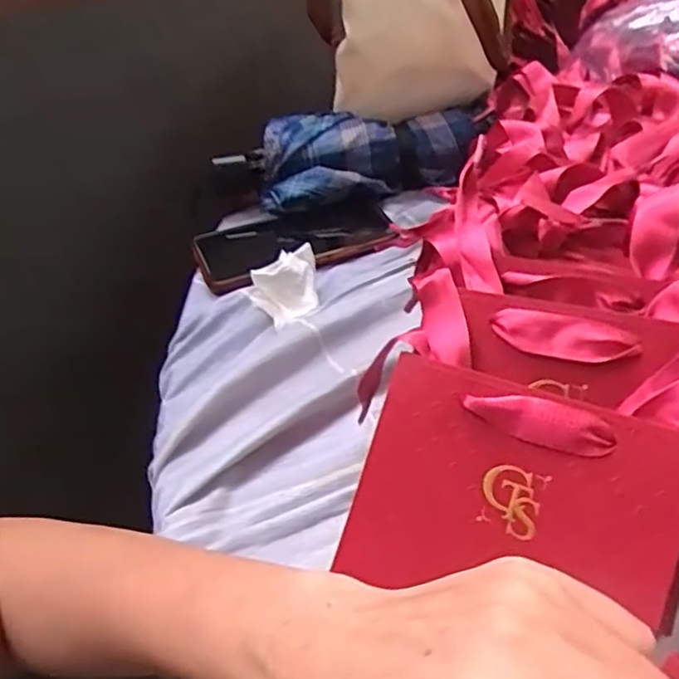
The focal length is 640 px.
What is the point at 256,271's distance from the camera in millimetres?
465

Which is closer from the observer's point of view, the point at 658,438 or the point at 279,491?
the point at 658,438

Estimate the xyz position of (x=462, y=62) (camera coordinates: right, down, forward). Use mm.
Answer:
(108, -242, 556)

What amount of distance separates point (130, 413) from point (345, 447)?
0.741 m

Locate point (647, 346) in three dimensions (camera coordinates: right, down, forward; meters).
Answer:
(0.137, 0.003, 0.283)

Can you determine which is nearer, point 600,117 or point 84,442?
point 600,117

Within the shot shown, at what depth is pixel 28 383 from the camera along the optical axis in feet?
3.275

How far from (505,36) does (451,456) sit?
0.428 metres

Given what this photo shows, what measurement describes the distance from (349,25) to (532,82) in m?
0.167

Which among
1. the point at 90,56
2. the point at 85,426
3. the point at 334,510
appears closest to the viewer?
the point at 334,510

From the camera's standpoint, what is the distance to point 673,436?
0.267 m

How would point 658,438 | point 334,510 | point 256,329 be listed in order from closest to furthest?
point 658,438
point 334,510
point 256,329

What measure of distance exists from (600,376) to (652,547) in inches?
2.98

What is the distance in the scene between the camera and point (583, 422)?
0.276 metres

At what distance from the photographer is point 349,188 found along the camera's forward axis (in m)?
0.556

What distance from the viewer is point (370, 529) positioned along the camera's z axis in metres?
0.302

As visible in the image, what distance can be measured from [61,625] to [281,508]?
4.88 inches

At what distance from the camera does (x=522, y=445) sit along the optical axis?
0.937 feet

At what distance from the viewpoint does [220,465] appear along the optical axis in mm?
363

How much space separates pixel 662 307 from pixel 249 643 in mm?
224

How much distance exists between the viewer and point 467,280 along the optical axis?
322 mm

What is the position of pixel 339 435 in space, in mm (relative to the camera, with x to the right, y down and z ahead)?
(0, 58, 386)

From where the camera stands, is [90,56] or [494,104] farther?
[90,56]
